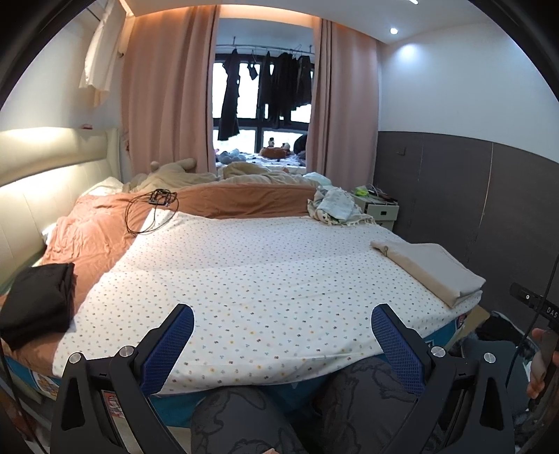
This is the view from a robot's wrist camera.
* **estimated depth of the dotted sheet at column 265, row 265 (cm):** 64.9
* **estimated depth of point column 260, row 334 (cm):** 38.1
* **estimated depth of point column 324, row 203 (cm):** 116.0
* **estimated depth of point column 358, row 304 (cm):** 48.9
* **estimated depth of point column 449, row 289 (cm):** 49.4
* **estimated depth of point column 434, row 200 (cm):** 142.8
